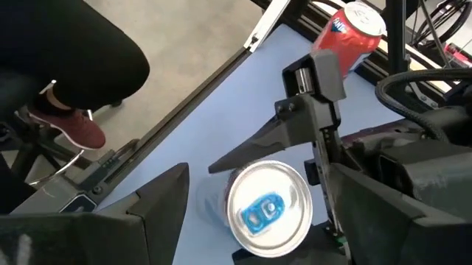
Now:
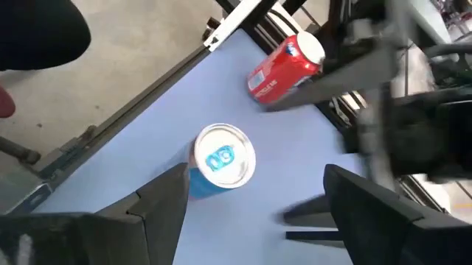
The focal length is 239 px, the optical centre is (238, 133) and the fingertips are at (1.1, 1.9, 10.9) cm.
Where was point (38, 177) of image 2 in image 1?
[76, 189]
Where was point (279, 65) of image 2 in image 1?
[326, 48]
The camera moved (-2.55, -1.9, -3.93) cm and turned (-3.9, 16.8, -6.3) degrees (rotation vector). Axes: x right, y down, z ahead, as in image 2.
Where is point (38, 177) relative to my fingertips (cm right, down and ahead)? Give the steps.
Same point in image 1: (76, 189)
Lens distortion: small
Without the rotation = (76, 189) rotated by (3.9, -16.8, 6.3) degrees = (-59, 159)
Shift in x = -59 − 38 = -97 px
Pixels from centre = -59 − 238 = -297 px
Depth = (focal length × move right − pixels from centre × move ahead) / shift = (239 × (-2.55) − (-297) × (-3.93)) / (-97) = (-609.45 − 1167.21) / (-97) = -1776.66 / (-97) = 18.3 cm
Right of the camera ≈ -15.5 cm
Down from the camera ≈ 3.4 cm
Offset = (right, down, depth) − fingertips = (-15.5, 3.4, 18.3) − (1.1, 1.9, 10.9) = (-16.6, 1.5, 7.4) cm
Would the fingertips close on that exact spot? no
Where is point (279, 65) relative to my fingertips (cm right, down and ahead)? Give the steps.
Same point in image 1: (326, 48)
Lens distortion: small
Without the rotation = (326, 48) rotated by (3.9, -16.8, 6.3) degrees = (263, 42)
Shift in y = 42 − 65 = -23 px
Pixels from centre = 42 − 133 = -91 px
Depth = (focal length × move down − pixels from centre × move ahead) / shift = (239 × (-1.9) − (-91) × (-3.93)) / (-23) = (-454.1 − 357.63) / (-23) = -811.73 / (-23) = 35.3 cm
Right of the camera = (x − centre x) × depth / focal length = (279 − 238) × 35.3 / 239 = 6.1 cm
Down from the camera = (y − centre y) × depth / focal length = (65 − 133) × 35.3 / 239 = -10.0 cm
Offset = (right, down, depth) − fingertips = (6.1, -10.0, 35.3) − (1.1, 1.9, 10.9) = (5.0, -11.9, 24.4) cm
Would the fingertips close on that exact spot? no
